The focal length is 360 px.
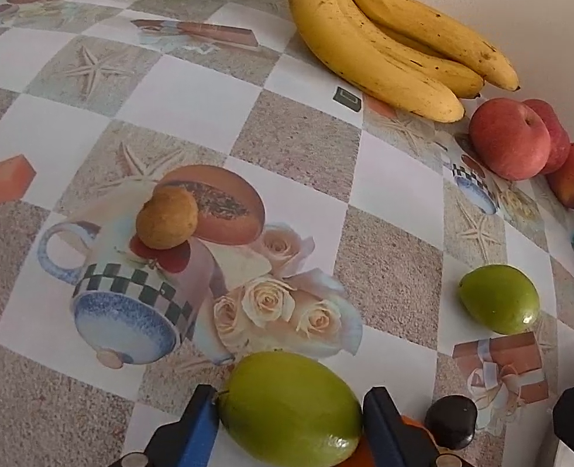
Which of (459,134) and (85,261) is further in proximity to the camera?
(459,134)

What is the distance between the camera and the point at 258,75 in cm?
21.5

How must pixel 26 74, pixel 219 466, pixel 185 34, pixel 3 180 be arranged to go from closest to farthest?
pixel 219 466, pixel 3 180, pixel 26 74, pixel 185 34

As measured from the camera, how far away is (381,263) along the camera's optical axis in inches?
7.03

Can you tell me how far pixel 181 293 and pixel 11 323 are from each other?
73 mm

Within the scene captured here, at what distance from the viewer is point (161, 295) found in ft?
0.441

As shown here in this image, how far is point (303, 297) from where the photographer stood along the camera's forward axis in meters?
0.155

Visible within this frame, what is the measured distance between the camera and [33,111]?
15.2 cm

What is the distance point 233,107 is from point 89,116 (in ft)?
0.258

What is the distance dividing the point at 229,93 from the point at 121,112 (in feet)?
0.206

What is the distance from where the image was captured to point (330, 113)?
8.60 inches

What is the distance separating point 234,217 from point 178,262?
3.4cm

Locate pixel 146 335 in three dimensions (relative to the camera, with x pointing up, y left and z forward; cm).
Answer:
(-3.7, 5.4, 12.5)

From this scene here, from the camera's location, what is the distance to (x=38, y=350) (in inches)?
4.23

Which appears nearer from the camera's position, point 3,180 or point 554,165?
point 3,180

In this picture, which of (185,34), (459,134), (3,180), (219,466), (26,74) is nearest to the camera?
(219,466)

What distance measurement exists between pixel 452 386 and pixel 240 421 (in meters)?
0.121

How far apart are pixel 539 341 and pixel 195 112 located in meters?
0.266

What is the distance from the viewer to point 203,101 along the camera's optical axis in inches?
7.45

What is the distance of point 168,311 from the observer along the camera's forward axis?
133mm

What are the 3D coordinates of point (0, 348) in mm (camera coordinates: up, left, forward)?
(-38, 111, 101)

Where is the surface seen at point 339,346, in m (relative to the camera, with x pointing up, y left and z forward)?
(-0.049, -0.023, 0.150)

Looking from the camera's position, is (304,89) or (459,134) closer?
(304,89)
